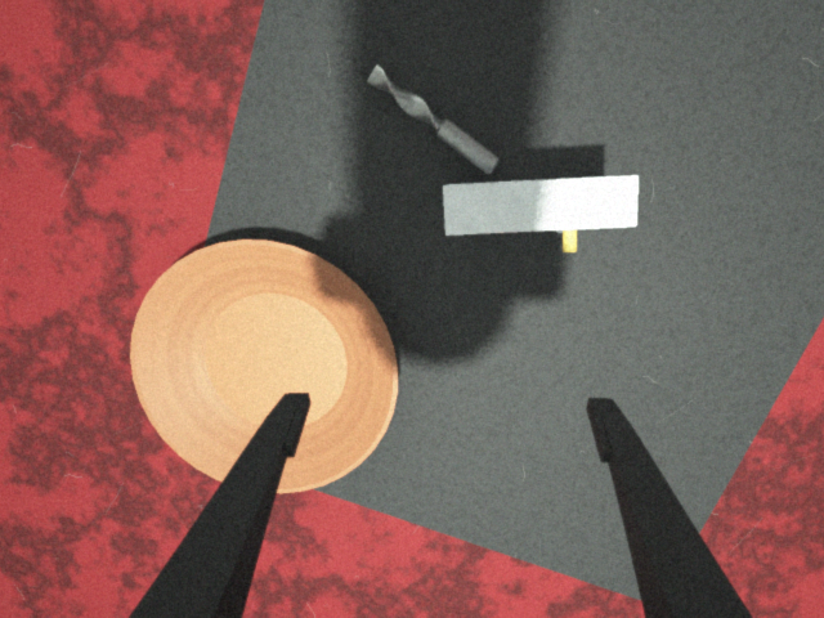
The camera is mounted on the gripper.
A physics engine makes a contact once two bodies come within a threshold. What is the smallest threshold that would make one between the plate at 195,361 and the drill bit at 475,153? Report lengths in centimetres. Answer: 9.5
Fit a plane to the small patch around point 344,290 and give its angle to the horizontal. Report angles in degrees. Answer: 34
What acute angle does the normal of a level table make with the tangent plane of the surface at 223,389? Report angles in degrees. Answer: 89
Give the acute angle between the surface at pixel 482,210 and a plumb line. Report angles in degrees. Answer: 90
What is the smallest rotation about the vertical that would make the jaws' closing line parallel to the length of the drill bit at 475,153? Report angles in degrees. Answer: 35
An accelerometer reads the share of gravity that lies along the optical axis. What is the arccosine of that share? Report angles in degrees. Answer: 16
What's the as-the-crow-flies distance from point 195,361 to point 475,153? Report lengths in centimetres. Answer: 22.2
